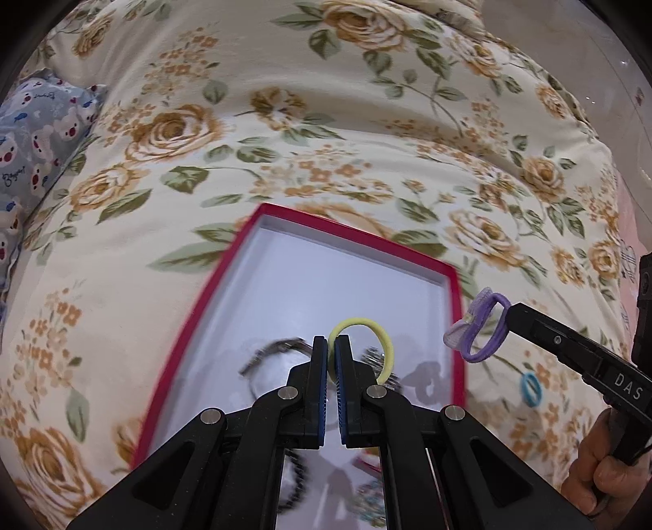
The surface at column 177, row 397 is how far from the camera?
approx. 14.2 centimetres

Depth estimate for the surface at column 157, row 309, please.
approx. 18.2 centimetres

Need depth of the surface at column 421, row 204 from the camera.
approx. 33.7 centimetres

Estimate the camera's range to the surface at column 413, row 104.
approx. 38.4 centimetres

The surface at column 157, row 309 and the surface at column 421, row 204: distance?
approx. 35.0 centimetres

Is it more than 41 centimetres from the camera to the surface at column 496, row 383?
no

